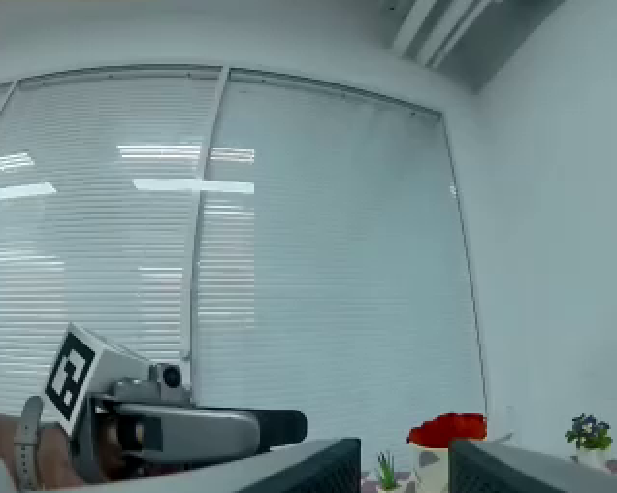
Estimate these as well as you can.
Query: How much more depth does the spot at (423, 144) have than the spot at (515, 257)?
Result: 20.9cm
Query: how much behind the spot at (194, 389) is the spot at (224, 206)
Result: 22.5cm
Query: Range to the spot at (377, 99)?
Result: 139.4cm
